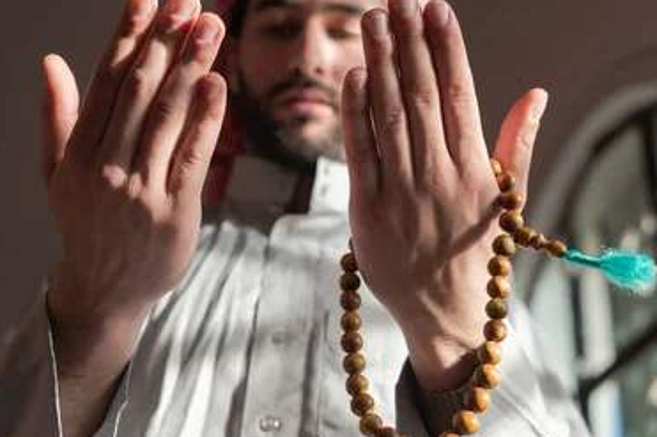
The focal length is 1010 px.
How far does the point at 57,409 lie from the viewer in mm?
700

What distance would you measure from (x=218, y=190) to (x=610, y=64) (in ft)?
4.10

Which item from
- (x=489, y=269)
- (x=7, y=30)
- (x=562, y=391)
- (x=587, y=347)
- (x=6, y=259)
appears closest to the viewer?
(x=489, y=269)

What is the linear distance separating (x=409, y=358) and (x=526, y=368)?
92mm

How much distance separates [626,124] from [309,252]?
1504 millimetres

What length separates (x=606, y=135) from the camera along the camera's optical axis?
7.76 ft

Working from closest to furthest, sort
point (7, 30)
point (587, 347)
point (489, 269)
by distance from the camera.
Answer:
point (489, 269)
point (587, 347)
point (7, 30)

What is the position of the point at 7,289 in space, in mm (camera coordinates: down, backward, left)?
(277, -3980, 1245)

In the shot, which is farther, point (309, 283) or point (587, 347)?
point (587, 347)

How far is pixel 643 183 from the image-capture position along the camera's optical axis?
238 centimetres

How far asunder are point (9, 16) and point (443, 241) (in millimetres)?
2833

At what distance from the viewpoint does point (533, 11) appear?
267cm

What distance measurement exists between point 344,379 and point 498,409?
0.19 metres

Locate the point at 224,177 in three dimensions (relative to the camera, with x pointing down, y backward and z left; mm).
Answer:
(-52, -1296, 133)

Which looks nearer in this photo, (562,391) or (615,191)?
(562,391)

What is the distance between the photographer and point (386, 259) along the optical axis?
0.70 meters

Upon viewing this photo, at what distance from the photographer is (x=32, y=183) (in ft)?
11.9

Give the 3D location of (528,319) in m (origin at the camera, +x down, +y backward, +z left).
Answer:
(0.10, -1.01, -0.20)

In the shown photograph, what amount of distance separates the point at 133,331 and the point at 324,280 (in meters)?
0.26

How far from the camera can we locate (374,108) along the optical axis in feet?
2.35

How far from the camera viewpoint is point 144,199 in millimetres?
697

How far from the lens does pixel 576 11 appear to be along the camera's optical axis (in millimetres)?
2423
